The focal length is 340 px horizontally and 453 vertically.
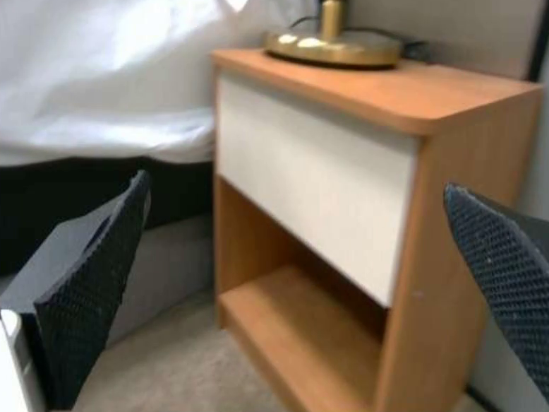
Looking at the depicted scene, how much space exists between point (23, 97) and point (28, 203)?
0.123m

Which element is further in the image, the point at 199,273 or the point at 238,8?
the point at 199,273

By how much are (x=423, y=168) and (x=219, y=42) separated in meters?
0.395

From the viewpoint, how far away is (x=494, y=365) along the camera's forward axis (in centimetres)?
58.5

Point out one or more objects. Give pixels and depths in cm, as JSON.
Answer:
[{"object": "wooden nightstand", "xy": [328, 157], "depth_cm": 39.7}]

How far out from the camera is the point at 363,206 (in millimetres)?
370

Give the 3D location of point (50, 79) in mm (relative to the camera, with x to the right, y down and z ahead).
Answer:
(-303, -128, 458)

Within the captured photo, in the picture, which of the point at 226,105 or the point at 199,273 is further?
the point at 199,273

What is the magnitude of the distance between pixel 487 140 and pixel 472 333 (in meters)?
0.290

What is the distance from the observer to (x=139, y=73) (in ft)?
1.715

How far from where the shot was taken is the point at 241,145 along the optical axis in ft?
1.786

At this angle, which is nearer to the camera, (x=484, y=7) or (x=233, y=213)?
(x=484, y=7)

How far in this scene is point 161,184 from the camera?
24.72 inches

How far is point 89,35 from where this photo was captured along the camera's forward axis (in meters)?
0.476

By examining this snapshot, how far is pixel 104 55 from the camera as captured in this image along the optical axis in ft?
1.605

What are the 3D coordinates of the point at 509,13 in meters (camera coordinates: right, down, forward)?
(0.335, -0.206, 0.481)

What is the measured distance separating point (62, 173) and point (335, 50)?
16.83 inches

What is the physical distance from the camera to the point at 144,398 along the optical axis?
1.957 ft
